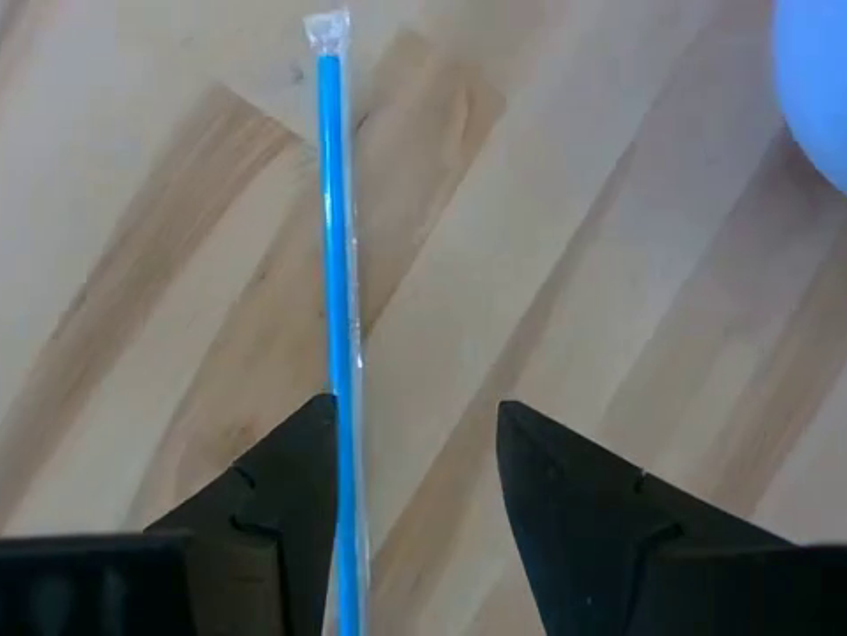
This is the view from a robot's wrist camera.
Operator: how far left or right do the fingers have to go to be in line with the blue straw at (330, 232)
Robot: left 2.4cm
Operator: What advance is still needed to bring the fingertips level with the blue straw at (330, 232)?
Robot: approx. 8.9cm
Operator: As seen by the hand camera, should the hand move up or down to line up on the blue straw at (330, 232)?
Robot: up
